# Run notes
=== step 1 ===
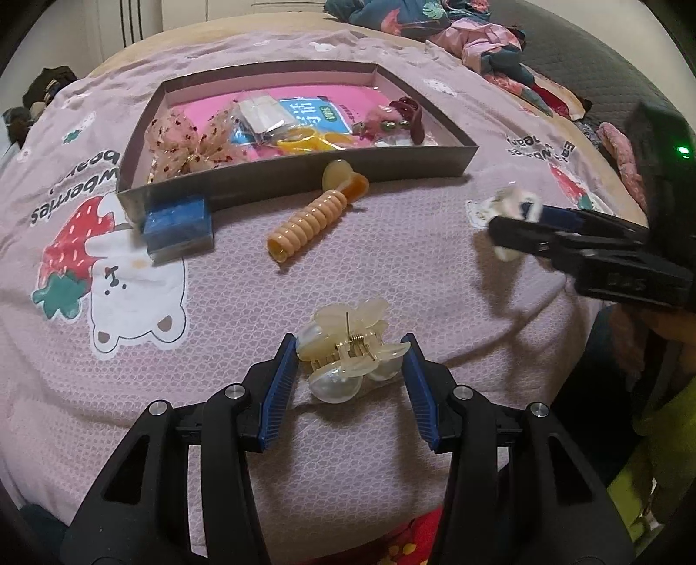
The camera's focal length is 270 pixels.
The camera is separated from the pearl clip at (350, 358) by 10.0 cm.
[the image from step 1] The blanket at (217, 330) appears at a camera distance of 12.7 cm.
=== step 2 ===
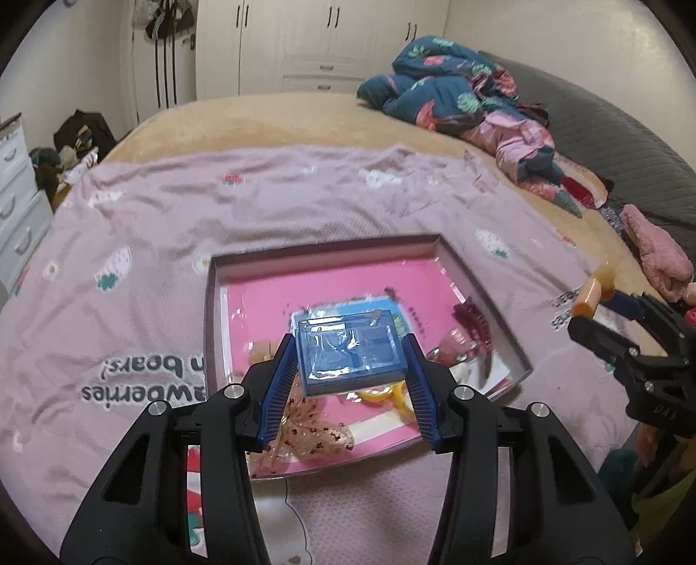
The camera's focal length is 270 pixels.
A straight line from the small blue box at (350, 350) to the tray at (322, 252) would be 22.6 cm long.
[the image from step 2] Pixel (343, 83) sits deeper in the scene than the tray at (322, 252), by 175.2 cm.
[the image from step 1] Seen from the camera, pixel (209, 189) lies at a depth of 14.6 cm.
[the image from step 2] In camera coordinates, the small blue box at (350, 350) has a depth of 10.1 cm.
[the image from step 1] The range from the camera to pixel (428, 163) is 20.7 cm.
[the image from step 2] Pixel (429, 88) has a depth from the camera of 90.9 cm.
